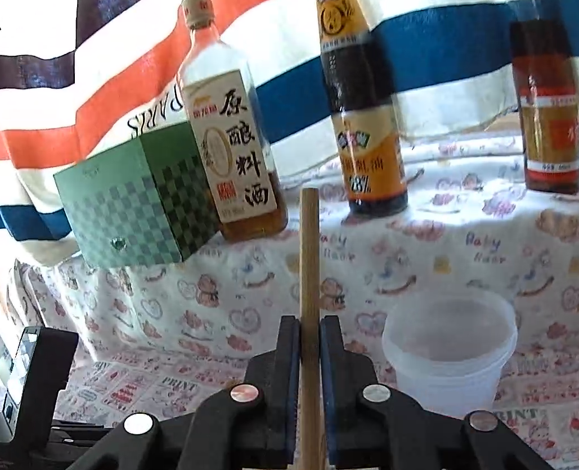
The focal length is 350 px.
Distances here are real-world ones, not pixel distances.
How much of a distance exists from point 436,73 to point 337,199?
18.9 cm

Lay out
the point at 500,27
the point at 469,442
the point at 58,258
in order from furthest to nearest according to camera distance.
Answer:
the point at 58,258
the point at 500,27
the point at 469,442

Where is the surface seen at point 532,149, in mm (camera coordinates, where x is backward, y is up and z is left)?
(-255, 81, -224)

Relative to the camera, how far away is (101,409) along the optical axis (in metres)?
0.341

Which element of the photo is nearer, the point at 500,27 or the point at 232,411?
the point at 232,411

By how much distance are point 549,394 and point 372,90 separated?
0.318 meters

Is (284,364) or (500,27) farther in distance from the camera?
(500,27)

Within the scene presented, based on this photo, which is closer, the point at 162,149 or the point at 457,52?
the point at 457,52

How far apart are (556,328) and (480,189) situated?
166mm

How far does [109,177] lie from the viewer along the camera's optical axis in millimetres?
321

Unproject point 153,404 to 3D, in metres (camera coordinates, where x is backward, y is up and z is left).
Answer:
(-0.343, -0.195, 0.159)

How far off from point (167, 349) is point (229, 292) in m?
0.167

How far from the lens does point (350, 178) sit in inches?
12.41

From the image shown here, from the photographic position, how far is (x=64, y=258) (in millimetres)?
479

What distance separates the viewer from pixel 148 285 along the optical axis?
1.291ft

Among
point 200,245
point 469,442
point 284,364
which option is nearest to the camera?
point 469,442

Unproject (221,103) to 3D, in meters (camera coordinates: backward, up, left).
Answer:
(-0.298, 0.121, 0.063)

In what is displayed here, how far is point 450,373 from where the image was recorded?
18.1cm

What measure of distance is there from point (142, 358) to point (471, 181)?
1.581 feet

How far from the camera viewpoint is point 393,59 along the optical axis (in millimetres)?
256

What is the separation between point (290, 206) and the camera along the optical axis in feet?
1.341

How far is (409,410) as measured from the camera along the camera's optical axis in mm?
70

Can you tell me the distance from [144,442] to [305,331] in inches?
2.65
